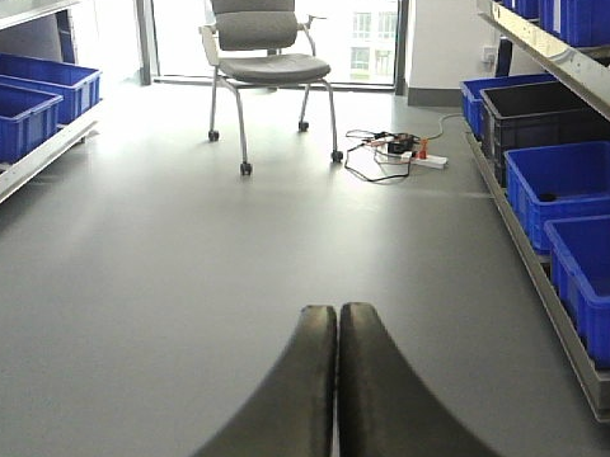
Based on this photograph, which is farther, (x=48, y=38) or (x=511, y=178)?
(x=48, y=38)

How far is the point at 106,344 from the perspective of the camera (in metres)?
1.72

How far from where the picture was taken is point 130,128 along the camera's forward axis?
3.35 m

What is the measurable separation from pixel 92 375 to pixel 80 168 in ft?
4.80

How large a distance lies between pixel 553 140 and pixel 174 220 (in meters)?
1.37

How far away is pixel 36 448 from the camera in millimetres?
1402

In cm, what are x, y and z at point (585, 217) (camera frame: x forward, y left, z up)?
(146.4, -65.9, 2.5)

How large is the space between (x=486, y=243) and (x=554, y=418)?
85.5 cm

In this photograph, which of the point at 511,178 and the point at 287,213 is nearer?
the point at 511,178

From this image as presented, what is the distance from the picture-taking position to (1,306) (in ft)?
6.14

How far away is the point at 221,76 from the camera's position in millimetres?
2987

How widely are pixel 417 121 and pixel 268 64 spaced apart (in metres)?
1.02

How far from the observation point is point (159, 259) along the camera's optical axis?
2.12 m

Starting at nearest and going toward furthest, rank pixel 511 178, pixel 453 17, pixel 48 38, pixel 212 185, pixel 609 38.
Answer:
pixel 609 38 → pixel 511 178 → pixel 212 185 → pixel 48 38 → pixel 453 17

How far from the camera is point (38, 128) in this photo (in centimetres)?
241.9

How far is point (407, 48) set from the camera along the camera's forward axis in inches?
151.52

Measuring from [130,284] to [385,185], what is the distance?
3.845ft

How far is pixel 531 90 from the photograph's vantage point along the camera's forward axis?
224.6cm

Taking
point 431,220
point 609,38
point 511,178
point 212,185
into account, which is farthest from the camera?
point 212,185

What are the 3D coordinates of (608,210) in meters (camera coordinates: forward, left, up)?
(1.569, -0.765, 0.046)

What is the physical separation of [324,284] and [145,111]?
6.926ft

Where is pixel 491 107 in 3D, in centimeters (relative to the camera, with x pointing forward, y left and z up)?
(212.6, -63.8, 41.8)

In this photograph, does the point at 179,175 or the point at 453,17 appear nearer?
the point at 179,175
